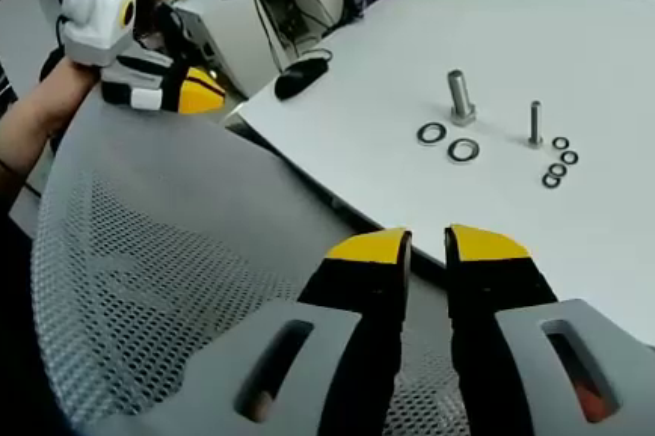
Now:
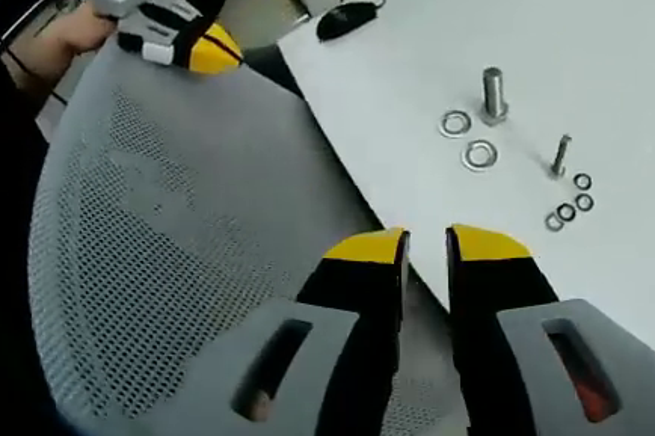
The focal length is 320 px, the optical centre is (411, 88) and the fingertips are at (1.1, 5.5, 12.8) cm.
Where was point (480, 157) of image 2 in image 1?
[463, 153]
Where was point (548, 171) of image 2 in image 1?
[527, 144]
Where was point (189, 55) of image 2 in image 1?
[178, 96]
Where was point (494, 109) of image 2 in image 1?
[463, 110]
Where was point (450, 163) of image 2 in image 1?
[435, 165]
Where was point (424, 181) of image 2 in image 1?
[417, 186]
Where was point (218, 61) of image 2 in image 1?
[206, 99]
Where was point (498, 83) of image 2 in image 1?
[462, 84]
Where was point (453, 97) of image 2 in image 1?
[422, 110]
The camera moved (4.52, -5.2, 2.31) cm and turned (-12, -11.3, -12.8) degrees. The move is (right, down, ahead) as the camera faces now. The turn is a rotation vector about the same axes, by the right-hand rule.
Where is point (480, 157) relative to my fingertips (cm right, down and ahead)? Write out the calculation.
Match in image 1: (463, 153)
Lens distortion: small
Corrected for the turn = (463, 153) rotated by (12, 11.3, 12.8) degrees = (519, 104)
Parallax in y = 104 - 157 = -53 px
Pixels from centre = 104 - 88 = 16 px
Depth = (focal length · move down - pixels from centre · move ahead) / parallax = (320 · (-5.2) - 16 · 2.31) / (-53) = (-1664 - 36.96) / (-53) = -1700.96 / (-53) = 32.1 cm
Right of the camera ≈ 7.1 cm
Down from the camera ≈ 7.2 cm
Offset = (right, down, depth) - fingertips = (7.1, 7.2, 32.1) - (1.1, 5.5, 12.8) = (6.0, 1.7, 19.3) cm
Between the fingers? no
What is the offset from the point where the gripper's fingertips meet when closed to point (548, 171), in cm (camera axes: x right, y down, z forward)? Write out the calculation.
Match in image 1: (527, 144)
Lens distortion: significant, but it mostly cancels in the depth
Corrected for the turn = (527, 144) rotated by (12, 11.3, 12.8) degrees = (591, 112)
Parallax in y = 112 - 171 = -59 px
Pixels from centre = 112 - 88 = 24 px
Depth = (focal length · move down - pixels from centre · move ahead) / parallax = (320 · (-5.2) - 24 · 2.31) / (-59) = (-1664 - 55.44) / (-59) = -1719.44 / (-59) = 29.1 cm
Right of the camera ≈ 13.7 cm
Down from the camera ≈ 8.3 cm
Offset = (right, down, depth) - fingertips = (13.7, 8.3, 29.1) - (1.1, 5.5, 12.8) = (12.6, 2.8, 16.3) cm
Between the fingers? no
